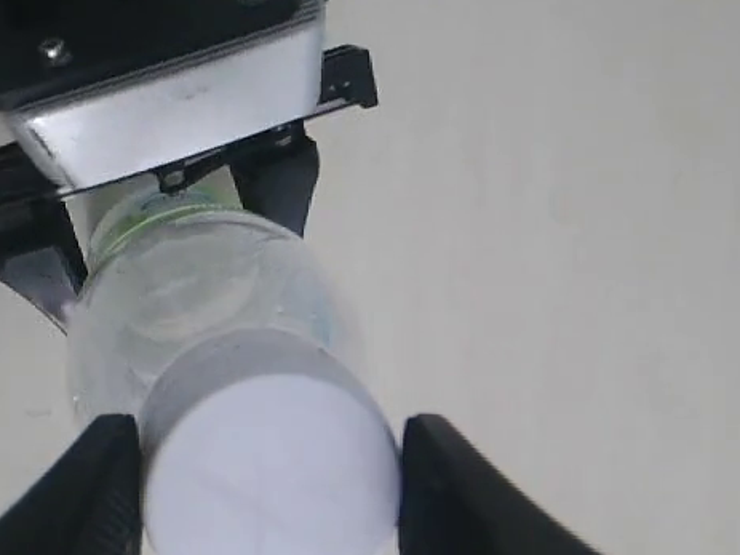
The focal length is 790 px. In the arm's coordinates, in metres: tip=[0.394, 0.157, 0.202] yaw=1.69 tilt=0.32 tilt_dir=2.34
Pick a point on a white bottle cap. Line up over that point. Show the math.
White bottle cap: at (266, 480)
Spot straight below the gripper: (124, 247)
Error right in the picture ≈ -0.007 m, ignoring height (the point only appears right of the landing spot because of the viewpoint)
Error up in the picture ≈ 0.009 m, ignoring height (the point only appears below the landing spot because of the viewpoint)
Picture right, in the arm's axes = (cos(yaw), sin(yaw)) = (cos(1.69), sin(1.69)) = (-0.119, 0.993)
Picture up, in the arm's axes = (-sin(yaw), cos(yaw)) = (-0.993, -0.119)
Move = error right × picture right + error up × picture up = -0.007 × (-0.119, 0.993) + 0.009 × (-0.993, -0.119) = (-0.008, -0.008) m
New position = tip + move = (0.394, 0.157) + (-0.008, -0.008) = (0.386, 0.149) m
Length of the move = √((-0.008)² + (-0.008)²) = 0.011 m
Lined up already (within 0.02 m)? 0.011 < 0.02, so yes
